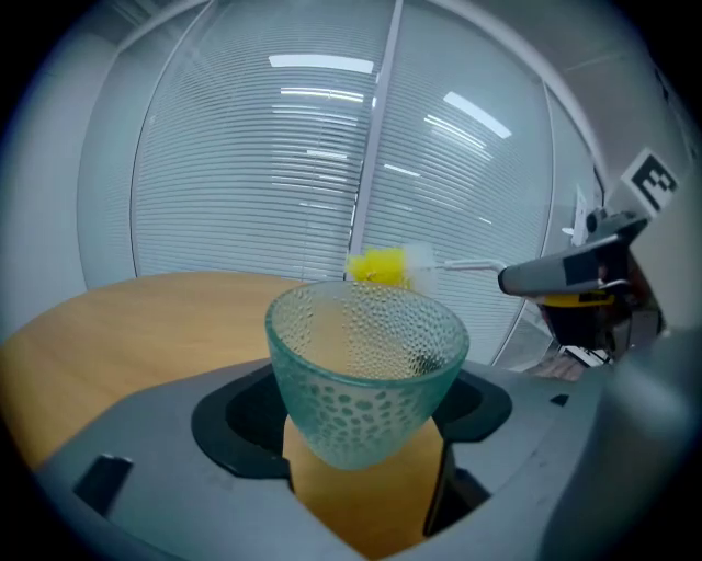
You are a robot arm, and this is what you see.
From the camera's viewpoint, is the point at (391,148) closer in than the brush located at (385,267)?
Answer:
no
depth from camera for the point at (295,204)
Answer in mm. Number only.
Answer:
479
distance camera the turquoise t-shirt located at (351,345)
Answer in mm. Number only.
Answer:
not in the image
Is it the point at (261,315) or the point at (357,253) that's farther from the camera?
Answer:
point at (357,253)
